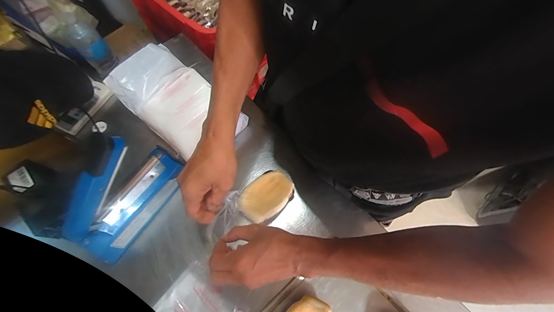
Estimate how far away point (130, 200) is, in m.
0.38
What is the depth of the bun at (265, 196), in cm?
47.2
